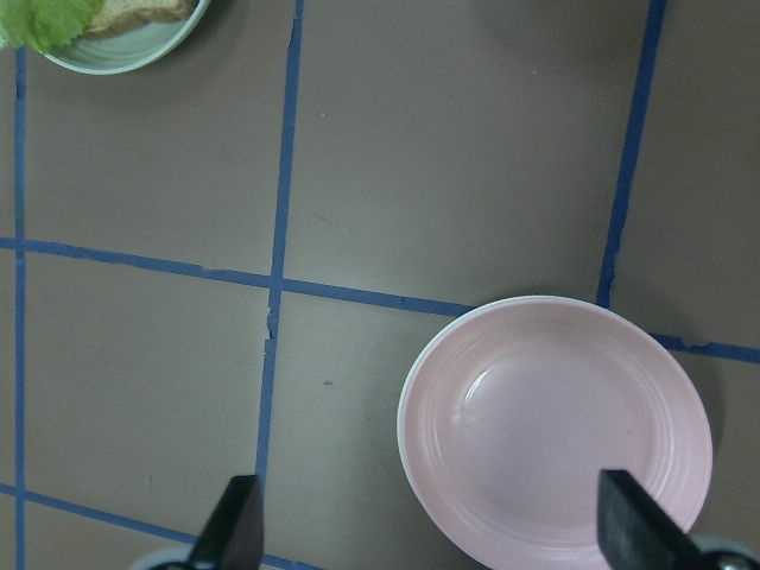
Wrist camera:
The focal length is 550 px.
Quick check: fingertips to the cream plate at (537, 392), along the approach axis, how far in millimetres? A rough figure will do. -> 234 millimetres
Does aligning the hand with the cream plate at (537, 392) involve moving right? Reply YES or NO. -> YES
